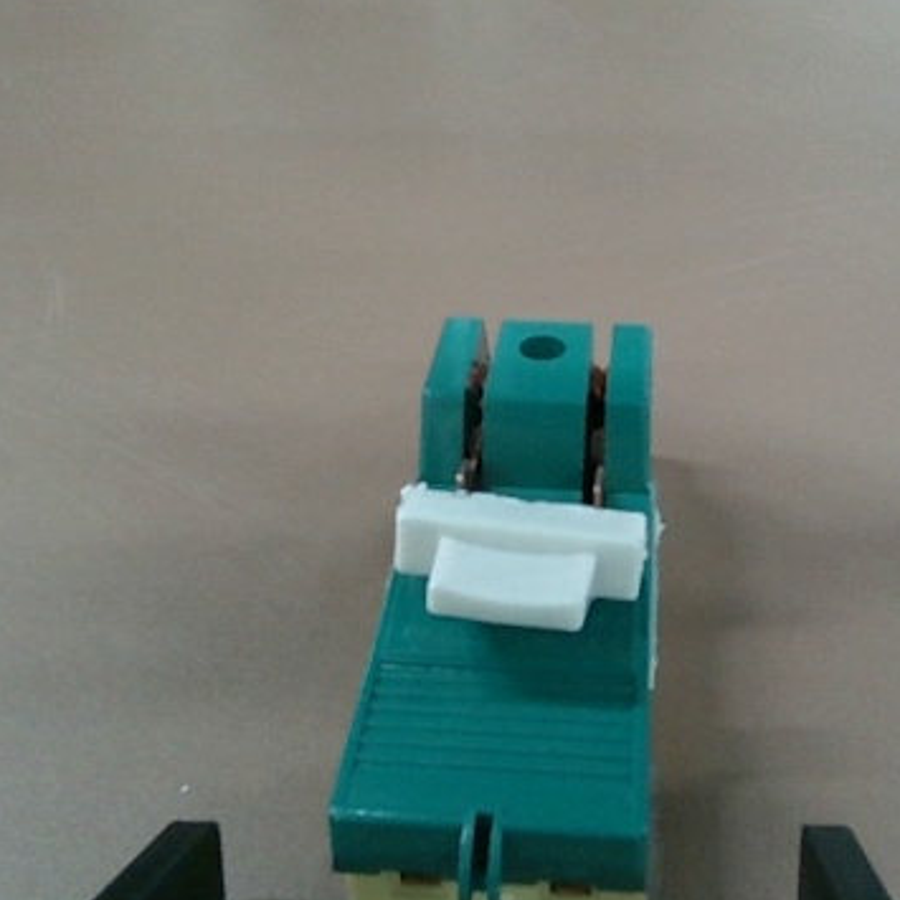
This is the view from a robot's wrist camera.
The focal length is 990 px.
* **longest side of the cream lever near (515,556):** 3.7 centimeters
